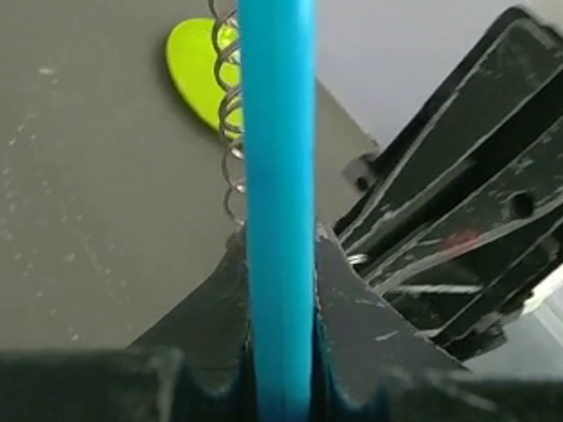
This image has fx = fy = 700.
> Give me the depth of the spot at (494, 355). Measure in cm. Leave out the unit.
74.4
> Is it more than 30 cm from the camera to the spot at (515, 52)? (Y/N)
N
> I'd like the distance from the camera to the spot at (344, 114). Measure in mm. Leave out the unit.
807
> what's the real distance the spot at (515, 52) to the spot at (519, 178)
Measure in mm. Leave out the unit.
39
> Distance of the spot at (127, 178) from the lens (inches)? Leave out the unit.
21.5
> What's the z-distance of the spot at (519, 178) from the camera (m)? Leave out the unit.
0.205
